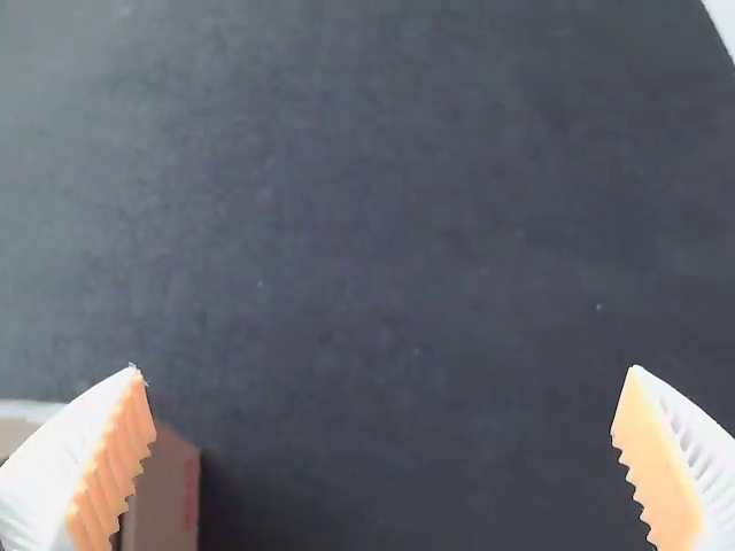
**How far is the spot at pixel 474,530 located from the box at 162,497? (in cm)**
Around 17 cm, point to point.

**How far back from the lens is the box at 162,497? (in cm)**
Around 29 cm.

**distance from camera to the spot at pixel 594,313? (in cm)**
It's roughly 38 cm from the lens.

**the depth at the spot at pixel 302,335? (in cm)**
The depth is 39 cm.

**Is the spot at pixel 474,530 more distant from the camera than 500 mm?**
no

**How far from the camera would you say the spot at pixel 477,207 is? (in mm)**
421 mm, roughly.

